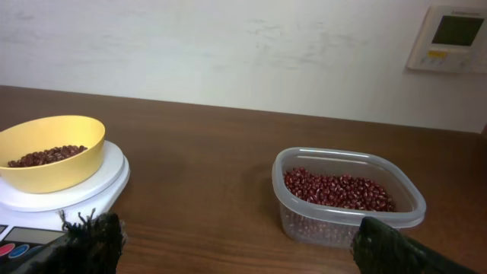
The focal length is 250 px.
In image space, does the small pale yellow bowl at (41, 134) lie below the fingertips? No.
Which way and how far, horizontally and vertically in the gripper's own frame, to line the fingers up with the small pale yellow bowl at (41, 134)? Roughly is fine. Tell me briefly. The gripper should go 0.27m to the left and 0.06m down.
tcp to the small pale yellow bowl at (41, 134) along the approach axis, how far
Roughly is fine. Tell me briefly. Estimated 0.23m.
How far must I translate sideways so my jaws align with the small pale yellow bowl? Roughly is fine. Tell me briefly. Something like 0.27m to the left.
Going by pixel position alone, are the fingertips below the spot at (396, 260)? No.
